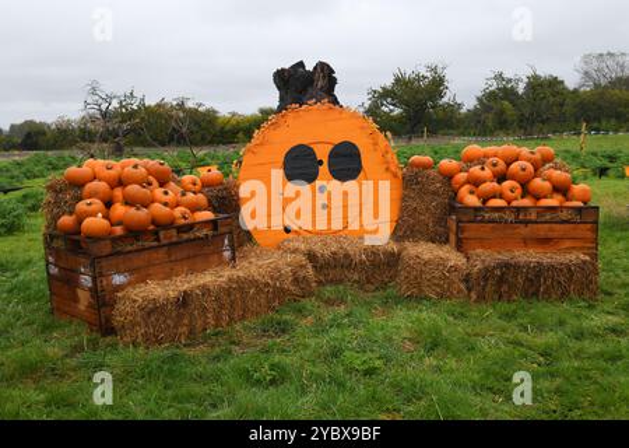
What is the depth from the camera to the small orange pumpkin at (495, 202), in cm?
615.6
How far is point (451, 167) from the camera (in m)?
6.762
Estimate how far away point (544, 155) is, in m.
6.781
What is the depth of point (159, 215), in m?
5.273
